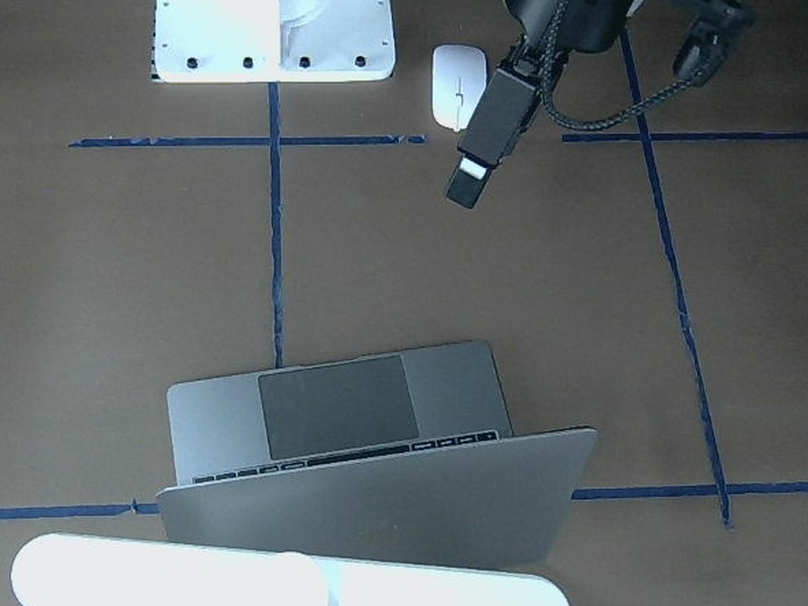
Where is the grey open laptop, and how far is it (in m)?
(423, 463), 0.641 m
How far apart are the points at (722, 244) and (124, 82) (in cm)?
65.4
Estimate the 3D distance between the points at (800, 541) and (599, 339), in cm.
25.5
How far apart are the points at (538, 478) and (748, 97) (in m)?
0.626
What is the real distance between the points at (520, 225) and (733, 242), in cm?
22.0
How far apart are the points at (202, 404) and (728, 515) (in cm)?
48.6
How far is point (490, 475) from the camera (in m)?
0.668
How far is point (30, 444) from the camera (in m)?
0.850
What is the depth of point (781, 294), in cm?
94.9
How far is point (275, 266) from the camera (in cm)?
93.1
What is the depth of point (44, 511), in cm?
82.4
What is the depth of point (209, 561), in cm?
46.8
